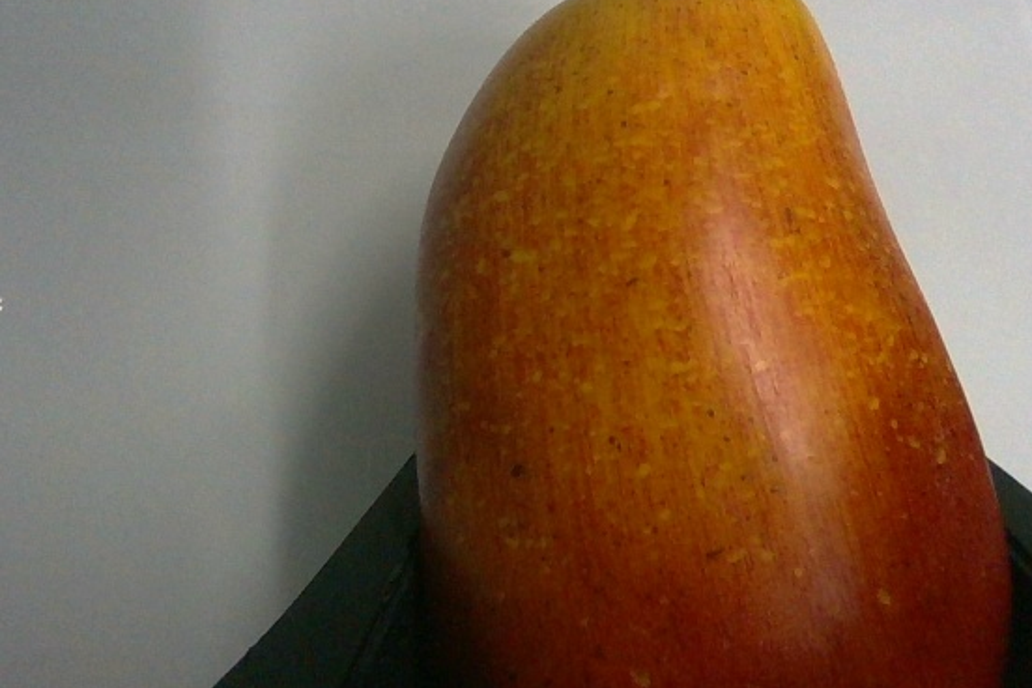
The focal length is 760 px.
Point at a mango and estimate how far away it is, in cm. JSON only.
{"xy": [692, 384], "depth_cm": 5.9}
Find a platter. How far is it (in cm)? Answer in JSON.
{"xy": [189, 101], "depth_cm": 12.2}
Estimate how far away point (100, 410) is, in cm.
10.5
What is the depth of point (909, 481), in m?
0.063
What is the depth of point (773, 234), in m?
0.064
